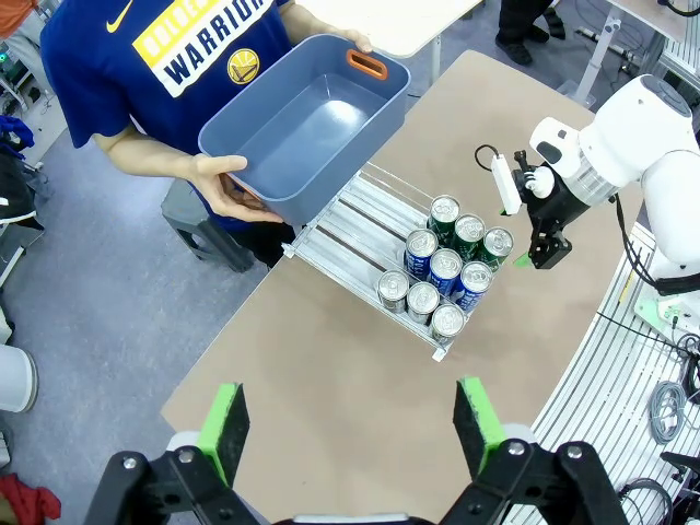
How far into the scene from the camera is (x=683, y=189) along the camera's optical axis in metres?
0.308

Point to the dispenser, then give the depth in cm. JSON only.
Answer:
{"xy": [366, 213], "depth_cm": 81.0}

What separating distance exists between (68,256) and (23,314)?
522 millimetres

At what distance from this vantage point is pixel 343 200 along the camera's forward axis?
827 mm

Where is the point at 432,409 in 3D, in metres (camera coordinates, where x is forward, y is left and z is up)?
(0.673, -0.147, -0.262)

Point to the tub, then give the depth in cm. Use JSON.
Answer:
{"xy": [313, 126], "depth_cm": 61.9}

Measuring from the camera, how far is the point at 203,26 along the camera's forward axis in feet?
1.620

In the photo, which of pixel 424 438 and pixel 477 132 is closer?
pixel 424 438

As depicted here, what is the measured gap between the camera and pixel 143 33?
1.435 ft

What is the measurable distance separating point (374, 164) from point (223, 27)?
1.453ft

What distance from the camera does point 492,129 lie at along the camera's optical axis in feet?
2.775

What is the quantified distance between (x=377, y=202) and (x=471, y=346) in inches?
13.69

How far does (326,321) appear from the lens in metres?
0.752

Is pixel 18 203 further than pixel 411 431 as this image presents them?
Yes

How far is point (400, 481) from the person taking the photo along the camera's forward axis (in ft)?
2.085

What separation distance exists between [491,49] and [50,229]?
307.0 centimetres

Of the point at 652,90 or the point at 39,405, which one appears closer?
the point at 652,90

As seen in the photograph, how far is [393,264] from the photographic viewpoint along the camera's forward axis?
768mm

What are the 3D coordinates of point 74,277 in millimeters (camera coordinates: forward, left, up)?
(1904, 1614, -70)
